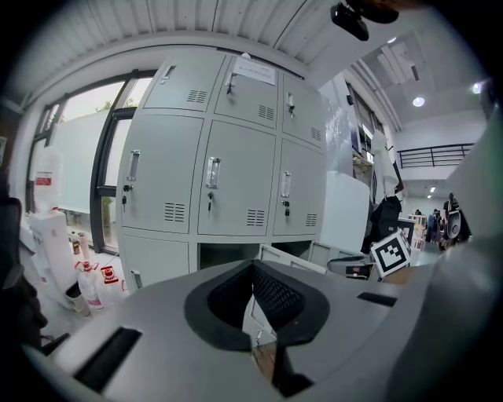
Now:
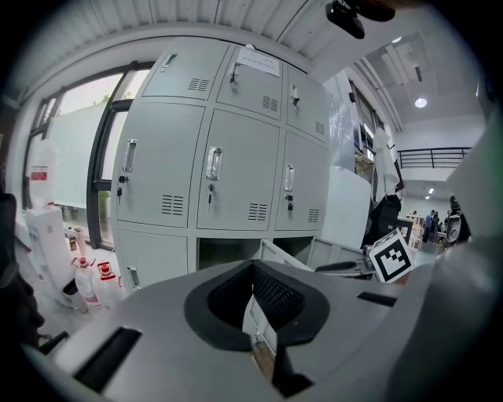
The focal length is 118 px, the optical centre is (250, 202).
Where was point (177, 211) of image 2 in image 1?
[178, 218]
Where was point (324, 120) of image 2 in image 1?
[320, 126]
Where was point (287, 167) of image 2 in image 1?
[283, 174]
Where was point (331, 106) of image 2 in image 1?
[327, 110]
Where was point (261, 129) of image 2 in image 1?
[257, 138]
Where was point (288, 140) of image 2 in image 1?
[284, 148]
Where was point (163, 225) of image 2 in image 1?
[166, 231]
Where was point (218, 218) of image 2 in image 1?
[217, 224]
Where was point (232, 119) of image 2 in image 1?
[229, 130]
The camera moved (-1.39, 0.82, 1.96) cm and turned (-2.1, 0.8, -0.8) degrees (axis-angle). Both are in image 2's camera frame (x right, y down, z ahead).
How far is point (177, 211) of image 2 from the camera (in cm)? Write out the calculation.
In image 1: (178, 218)
Lens distortion: too large to triangulate
Depth by eye ~ 34.5 cm
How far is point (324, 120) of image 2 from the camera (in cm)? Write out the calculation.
In image 1: (320, 126)
Lens distortion: too large to triangulate
Depth by eye ~ 51.3 cm
